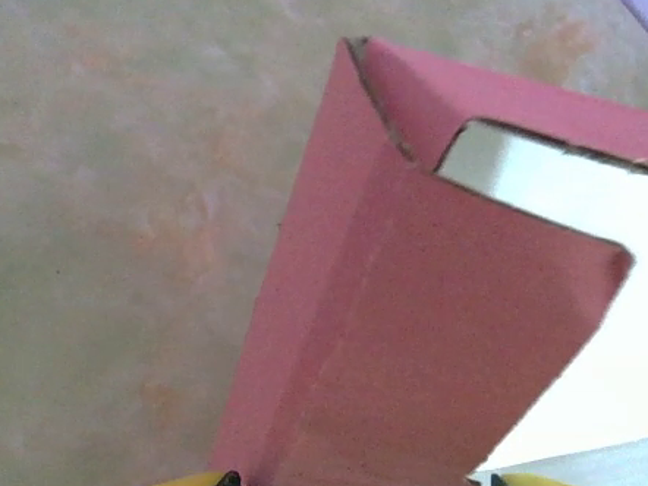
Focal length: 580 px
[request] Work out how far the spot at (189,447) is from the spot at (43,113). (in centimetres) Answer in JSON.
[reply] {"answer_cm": 11.2}
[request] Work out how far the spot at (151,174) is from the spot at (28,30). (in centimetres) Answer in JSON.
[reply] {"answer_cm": 6.2}
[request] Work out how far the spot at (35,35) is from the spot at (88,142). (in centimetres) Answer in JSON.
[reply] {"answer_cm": 4.2}
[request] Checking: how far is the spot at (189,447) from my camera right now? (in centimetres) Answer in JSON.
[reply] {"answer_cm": 15.6}
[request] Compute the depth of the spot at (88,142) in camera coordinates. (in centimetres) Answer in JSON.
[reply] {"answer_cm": 18.7}
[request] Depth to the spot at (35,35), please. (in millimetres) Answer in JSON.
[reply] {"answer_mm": 197}
